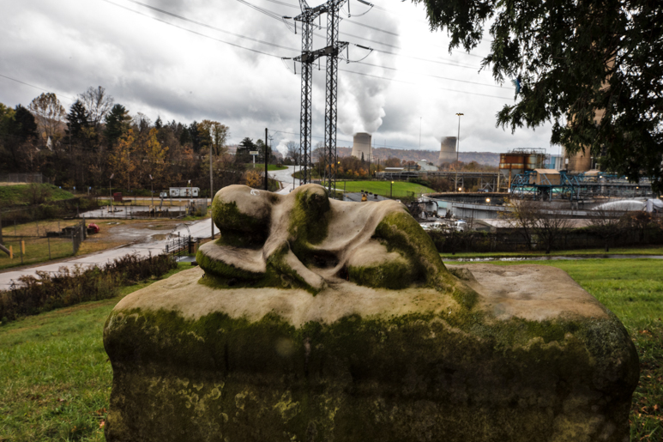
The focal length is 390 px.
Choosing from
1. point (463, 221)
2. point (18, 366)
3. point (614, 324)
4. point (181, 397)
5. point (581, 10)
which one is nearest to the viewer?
point (614, 324)

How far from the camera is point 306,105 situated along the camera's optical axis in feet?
81.7

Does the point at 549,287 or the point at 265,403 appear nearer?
the point at 265,403

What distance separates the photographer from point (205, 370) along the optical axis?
12.0ft

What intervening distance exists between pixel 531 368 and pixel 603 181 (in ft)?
218

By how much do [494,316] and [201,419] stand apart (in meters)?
2.76

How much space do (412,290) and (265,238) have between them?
1.83 meters

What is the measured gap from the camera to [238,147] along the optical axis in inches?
1884

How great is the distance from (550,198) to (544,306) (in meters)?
50.3

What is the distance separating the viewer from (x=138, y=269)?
19.6 metres

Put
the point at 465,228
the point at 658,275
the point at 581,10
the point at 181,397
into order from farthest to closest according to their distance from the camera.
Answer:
the point at 465,228
the point at 658,275
the point at 581,10
the point at 181,397

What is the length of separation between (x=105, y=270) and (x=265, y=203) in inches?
699

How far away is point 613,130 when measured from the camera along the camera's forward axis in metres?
5.73

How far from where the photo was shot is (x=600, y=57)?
5.52m

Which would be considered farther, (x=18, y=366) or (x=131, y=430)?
(x=18, y=366)

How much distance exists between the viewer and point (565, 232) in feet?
87.9

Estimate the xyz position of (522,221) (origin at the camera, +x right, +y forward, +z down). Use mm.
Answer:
(13104, 26890, 68)

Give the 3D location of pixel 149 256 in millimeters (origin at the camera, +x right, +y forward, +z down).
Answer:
(-9737, 21265, 1892)

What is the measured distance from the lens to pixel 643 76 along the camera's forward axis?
218 inches

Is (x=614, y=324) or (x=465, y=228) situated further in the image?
(x=465, y=228)

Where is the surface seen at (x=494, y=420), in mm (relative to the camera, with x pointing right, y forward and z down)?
(1336, 3211, 1632)

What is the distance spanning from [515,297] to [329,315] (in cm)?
196

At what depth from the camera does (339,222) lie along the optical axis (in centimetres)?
456
